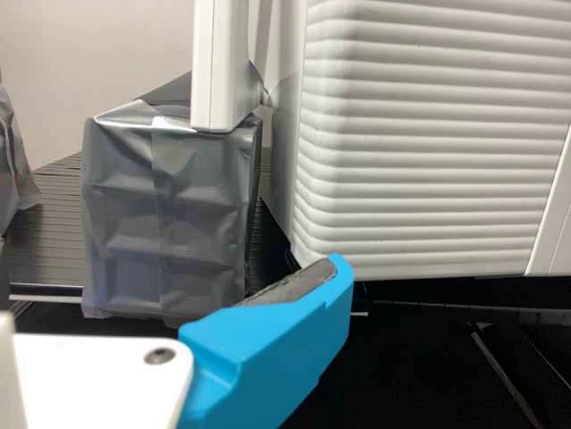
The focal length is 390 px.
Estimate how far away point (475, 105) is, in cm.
17.7
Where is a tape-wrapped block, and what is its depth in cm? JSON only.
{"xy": [169, 189], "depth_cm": 20.1}
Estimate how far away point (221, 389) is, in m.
0.064
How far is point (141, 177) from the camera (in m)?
0.199
